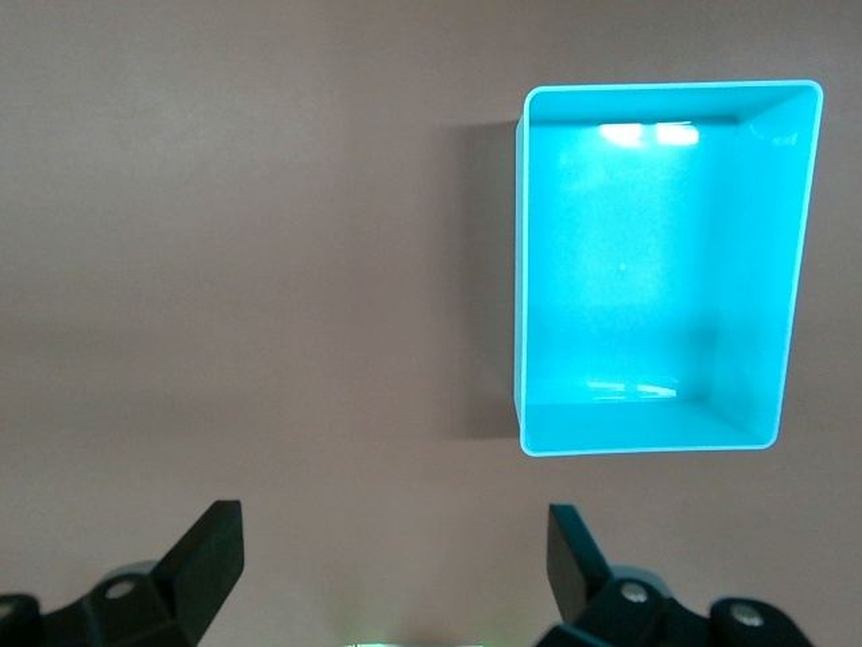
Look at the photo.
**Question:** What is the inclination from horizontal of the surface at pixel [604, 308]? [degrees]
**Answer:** 1°

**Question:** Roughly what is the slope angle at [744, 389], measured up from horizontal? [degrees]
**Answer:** 87°

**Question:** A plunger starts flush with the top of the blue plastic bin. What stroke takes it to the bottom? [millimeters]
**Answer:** 100 millimeters

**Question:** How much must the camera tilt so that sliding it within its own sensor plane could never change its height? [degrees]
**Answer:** 13°

